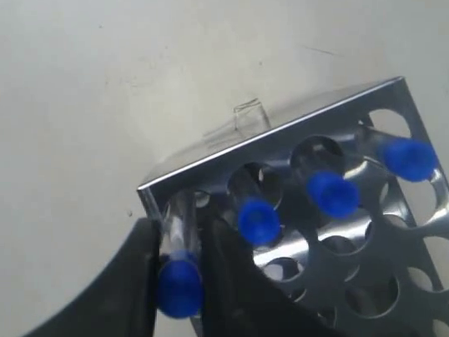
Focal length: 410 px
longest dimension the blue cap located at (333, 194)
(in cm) 1.7
